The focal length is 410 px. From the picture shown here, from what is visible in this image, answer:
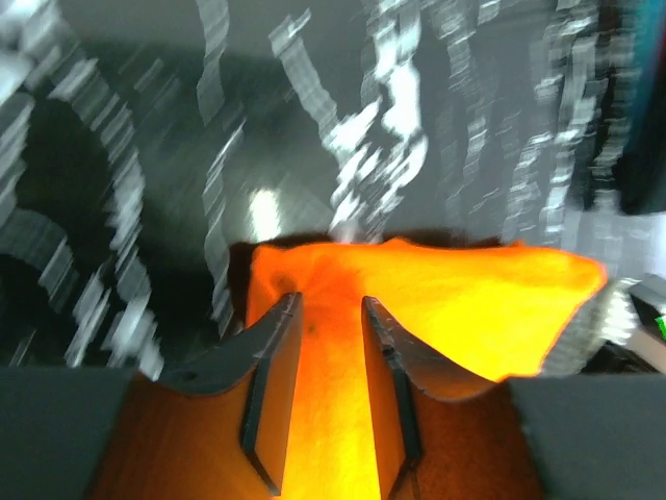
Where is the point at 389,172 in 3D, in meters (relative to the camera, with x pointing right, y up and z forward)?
(0.025, 0.036, 0.181)

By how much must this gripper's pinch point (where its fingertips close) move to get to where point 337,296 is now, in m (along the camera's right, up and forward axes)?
(0.003, 0.003, 0.010)

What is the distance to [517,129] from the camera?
25.3cm

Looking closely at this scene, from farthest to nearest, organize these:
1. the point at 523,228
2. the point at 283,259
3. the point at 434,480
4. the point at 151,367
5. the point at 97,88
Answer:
the point at 523,228 > the point at 283,259 > the point at 151,367 > the point at 97,88 > the point at 434,480

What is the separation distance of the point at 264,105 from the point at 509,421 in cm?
12.4

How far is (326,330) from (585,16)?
11.89 inches

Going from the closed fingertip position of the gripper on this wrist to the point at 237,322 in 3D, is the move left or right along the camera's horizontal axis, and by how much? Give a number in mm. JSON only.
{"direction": "left", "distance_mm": 32}

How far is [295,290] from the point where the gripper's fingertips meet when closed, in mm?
14

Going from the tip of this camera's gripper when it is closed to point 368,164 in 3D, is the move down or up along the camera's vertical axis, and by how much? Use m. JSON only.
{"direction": "up", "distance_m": 0.057}

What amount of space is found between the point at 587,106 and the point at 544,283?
185 mm

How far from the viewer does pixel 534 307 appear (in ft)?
0.757

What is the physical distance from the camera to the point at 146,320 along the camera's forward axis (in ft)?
0.398

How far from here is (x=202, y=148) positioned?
12.3 cm

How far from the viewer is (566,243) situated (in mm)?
350

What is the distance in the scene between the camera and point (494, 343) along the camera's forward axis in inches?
8.95

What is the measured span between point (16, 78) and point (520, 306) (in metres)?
0.232

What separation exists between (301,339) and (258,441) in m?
0.077

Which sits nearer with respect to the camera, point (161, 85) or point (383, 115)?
point (161, 85)

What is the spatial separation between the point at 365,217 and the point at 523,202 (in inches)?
6.16

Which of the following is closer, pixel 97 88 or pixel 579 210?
pixel 97 88

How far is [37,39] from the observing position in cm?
9.2

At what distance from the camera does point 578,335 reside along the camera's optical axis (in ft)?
1.389

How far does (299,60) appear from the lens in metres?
0.139

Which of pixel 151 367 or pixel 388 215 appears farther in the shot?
pixel 388 215

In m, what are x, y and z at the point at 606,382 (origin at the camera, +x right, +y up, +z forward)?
(0.023, -0.011, 0.034)

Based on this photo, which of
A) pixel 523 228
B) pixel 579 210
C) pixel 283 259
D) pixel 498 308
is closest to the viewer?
pixel 283 259

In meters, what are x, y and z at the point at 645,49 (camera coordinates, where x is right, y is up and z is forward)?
(0.287, 0.188, 0.370)
